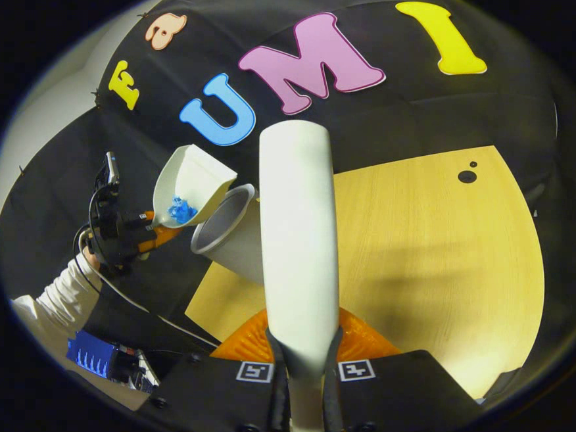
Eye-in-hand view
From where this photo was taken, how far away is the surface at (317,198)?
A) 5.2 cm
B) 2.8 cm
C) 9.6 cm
C
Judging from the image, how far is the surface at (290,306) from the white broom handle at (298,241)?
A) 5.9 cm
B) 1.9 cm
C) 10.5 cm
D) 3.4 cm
D
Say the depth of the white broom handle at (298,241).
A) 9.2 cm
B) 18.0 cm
A
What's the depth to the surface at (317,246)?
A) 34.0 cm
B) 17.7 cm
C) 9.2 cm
C
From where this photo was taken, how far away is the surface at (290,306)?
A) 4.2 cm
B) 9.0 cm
B
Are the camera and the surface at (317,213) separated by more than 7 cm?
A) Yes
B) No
A
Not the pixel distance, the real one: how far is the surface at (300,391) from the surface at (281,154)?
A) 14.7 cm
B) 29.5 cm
A
